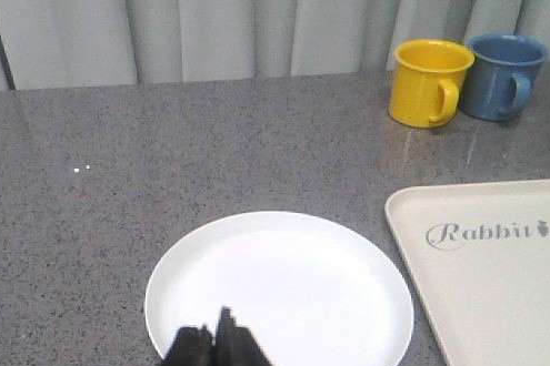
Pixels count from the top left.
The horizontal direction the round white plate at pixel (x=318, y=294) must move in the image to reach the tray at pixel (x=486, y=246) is right.
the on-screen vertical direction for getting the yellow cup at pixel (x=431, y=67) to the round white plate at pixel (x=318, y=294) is down
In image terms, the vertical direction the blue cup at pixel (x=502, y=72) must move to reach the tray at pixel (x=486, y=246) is down.
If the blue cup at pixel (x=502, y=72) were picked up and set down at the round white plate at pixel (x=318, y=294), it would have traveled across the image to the left.
